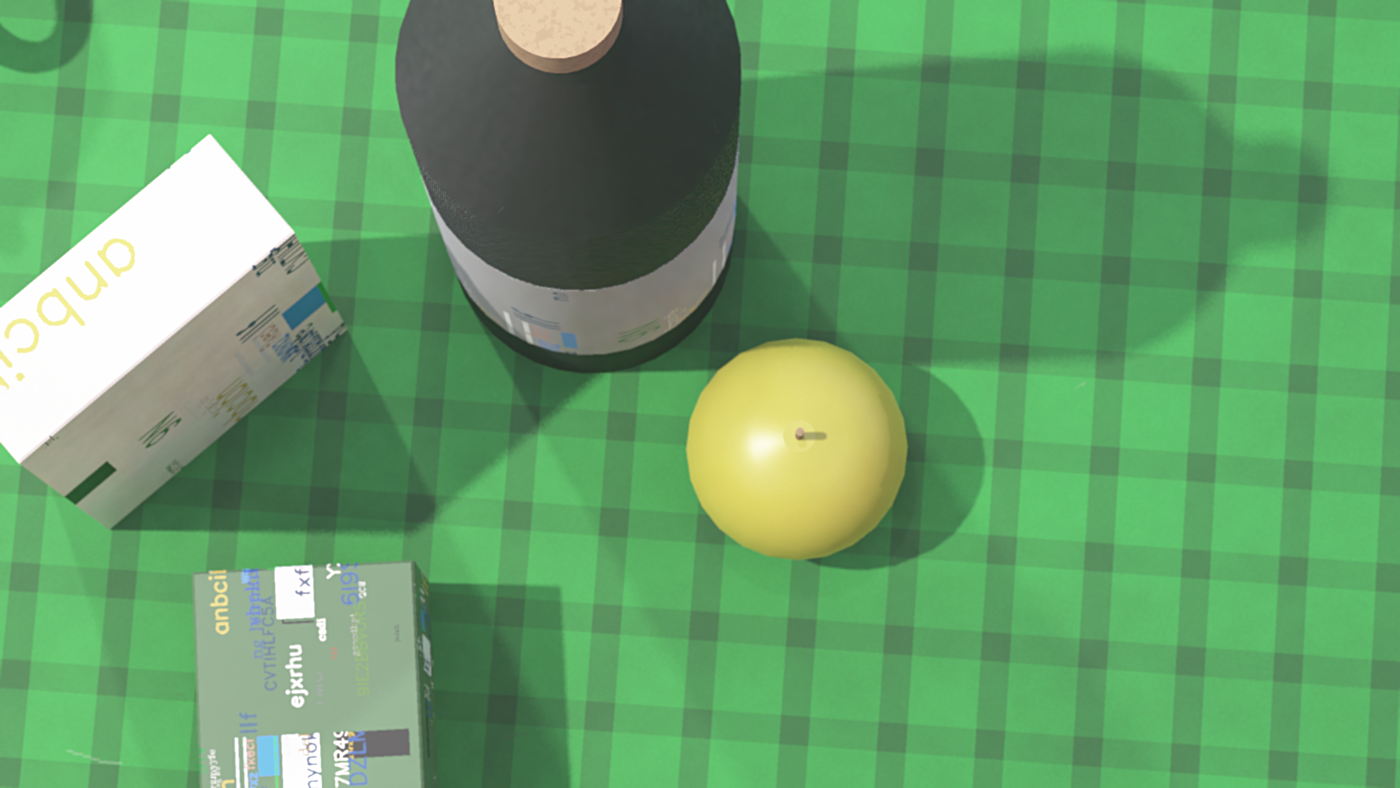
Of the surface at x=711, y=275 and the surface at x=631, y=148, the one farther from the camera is the surface at x=711, y=275.
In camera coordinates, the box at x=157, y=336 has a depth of 4 ft.
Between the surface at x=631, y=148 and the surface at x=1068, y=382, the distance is 1 ft.
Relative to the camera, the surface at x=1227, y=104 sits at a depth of 4 ft.
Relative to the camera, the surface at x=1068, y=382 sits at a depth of 4 ft.
